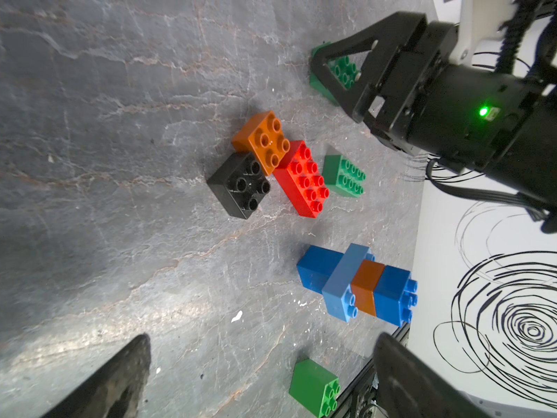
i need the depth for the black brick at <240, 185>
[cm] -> Close to 15.1cm.
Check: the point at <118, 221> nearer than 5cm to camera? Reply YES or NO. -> NO
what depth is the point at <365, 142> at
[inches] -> Estimated at 13.6in.
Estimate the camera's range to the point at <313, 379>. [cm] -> That's 24.7cm.
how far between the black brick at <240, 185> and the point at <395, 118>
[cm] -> It's about 11.4cm.
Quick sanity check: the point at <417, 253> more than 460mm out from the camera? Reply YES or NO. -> YES
